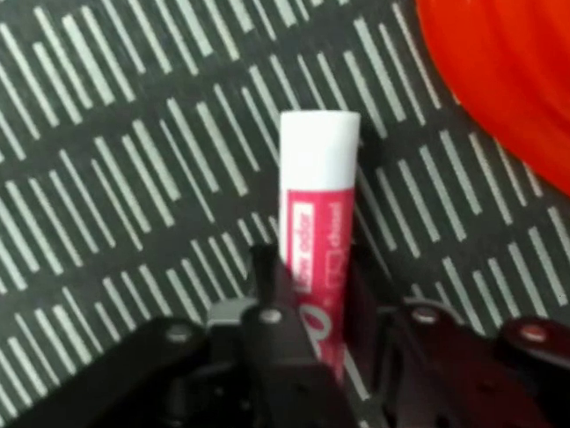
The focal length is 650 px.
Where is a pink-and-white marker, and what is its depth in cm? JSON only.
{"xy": [316, 130], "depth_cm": 14.2}
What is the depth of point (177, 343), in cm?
11.6
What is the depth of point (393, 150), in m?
0.16
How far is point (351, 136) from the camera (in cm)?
14.5
